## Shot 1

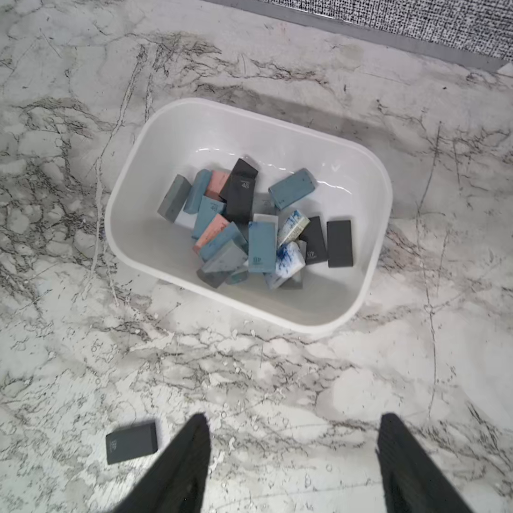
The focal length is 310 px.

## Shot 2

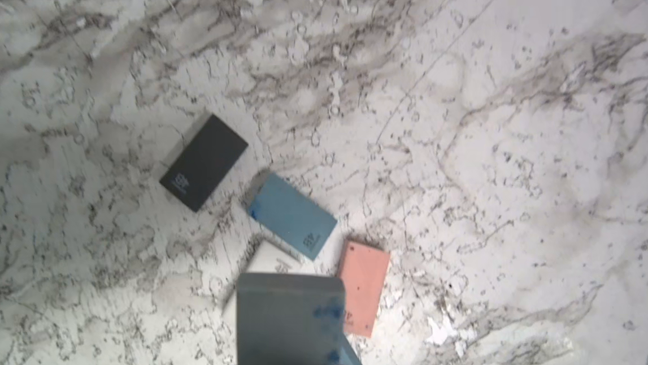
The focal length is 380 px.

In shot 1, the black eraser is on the left.
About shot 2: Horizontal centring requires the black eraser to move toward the right.
